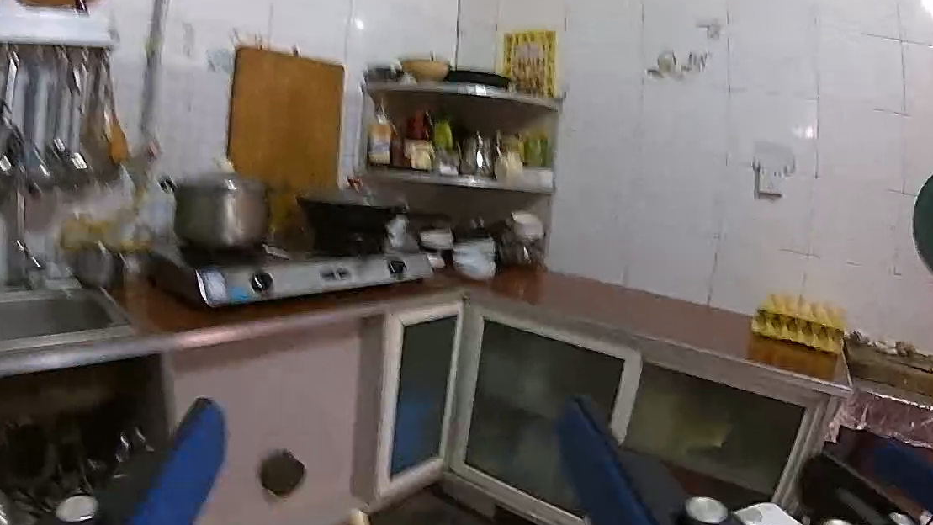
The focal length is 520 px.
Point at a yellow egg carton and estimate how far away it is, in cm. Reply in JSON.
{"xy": [798, 320], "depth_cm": 109.2}
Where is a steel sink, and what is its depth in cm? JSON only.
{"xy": [12, 320], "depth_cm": 85.8}
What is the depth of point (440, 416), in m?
1.60
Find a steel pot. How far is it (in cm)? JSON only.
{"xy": [219, 213], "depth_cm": 115.4}
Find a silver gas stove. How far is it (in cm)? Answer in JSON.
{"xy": [289, 273], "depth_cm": 117.0}
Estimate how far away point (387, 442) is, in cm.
142.2
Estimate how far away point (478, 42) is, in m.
2.11
